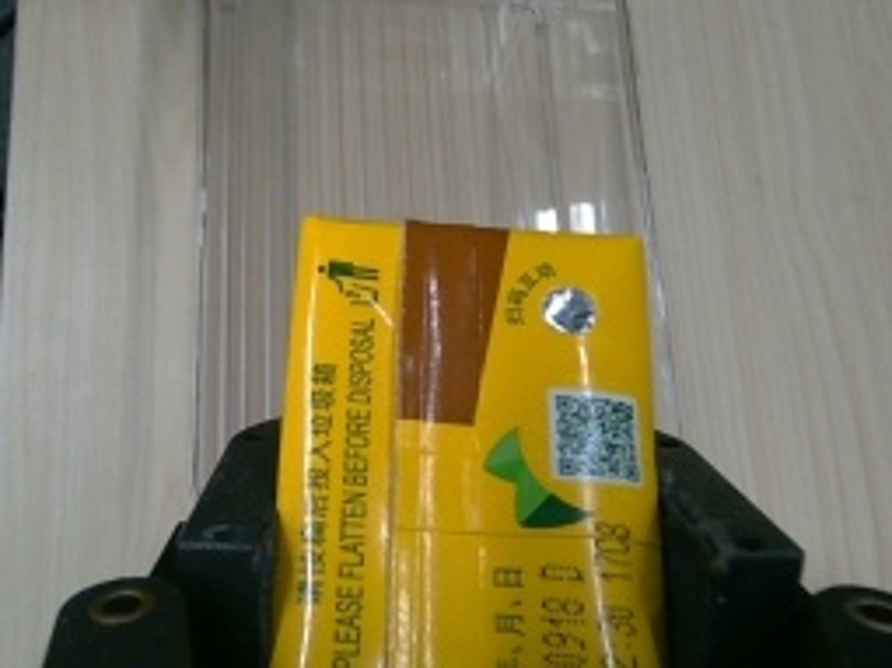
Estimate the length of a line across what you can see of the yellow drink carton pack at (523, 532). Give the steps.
Actual size ≈ 4.1 cm
Opposite edges: (279, 525), (661, 537)
Apparent size = √((661 − 279)² + (537 − 525)²) = 382 px
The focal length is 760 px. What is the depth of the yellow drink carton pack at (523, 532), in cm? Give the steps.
Distance from the camera = focal length × actual size / apparent size = 760 × 4.1 / 382 = 8.2 cm
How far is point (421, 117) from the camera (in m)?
0.350
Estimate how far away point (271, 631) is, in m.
0.079
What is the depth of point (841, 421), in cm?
33.8
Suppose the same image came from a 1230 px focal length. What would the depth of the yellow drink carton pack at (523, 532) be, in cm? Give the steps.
Distance from the camera = focal length × actual size / apparent size = 1230 × 4.1 / 382 = 13.2 cm
